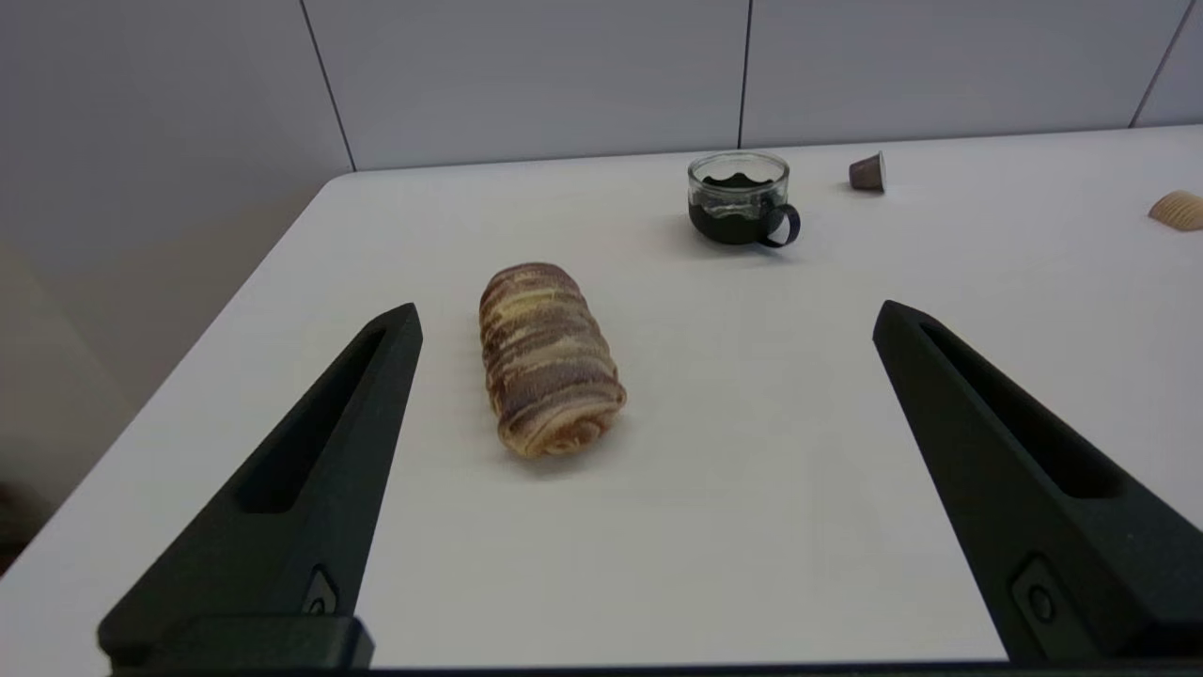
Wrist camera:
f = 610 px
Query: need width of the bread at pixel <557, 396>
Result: ~6.6 centimetres
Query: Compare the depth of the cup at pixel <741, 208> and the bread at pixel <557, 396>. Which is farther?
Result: the cup
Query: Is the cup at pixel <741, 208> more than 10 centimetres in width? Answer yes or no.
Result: no
